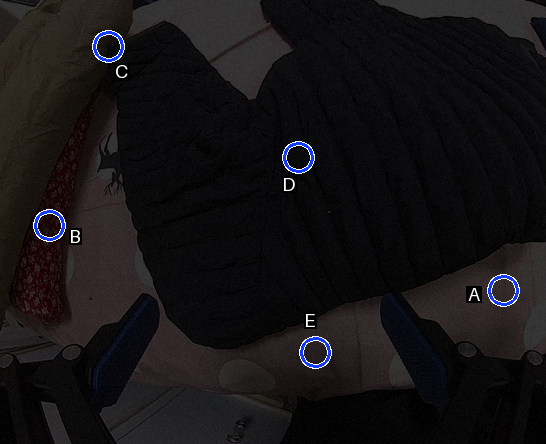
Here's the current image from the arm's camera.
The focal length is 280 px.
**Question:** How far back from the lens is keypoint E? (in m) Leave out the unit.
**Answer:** 0.248

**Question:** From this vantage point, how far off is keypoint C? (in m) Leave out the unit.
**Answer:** 0.273

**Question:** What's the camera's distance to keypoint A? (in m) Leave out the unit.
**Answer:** 0.182

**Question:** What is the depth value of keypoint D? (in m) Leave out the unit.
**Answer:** 0.175

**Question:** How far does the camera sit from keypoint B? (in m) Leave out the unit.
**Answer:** 0.277

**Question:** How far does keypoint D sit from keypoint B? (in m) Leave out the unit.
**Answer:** 0.330

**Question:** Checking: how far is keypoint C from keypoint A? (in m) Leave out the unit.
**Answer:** 0.536

